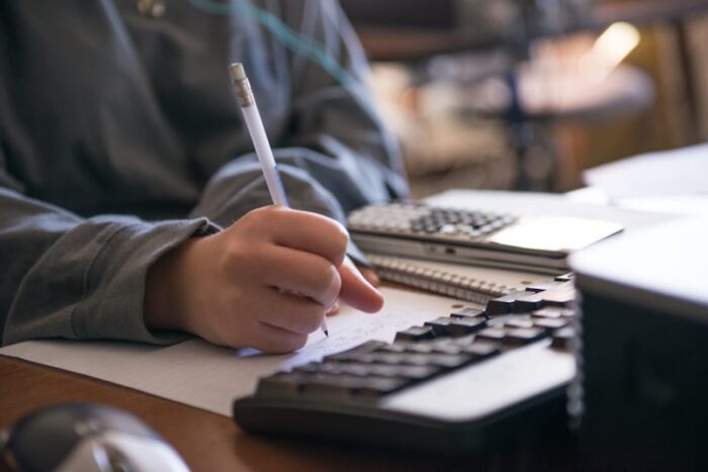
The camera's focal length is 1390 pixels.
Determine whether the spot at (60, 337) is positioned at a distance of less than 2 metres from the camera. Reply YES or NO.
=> YES
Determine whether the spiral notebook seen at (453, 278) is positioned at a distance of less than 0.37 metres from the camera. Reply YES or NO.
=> NO
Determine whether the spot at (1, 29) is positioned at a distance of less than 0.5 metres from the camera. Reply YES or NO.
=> NO
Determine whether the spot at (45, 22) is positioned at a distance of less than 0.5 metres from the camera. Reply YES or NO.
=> NO
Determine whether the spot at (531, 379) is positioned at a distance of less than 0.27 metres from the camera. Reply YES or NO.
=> NO
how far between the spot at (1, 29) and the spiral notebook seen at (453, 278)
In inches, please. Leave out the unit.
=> 15.5
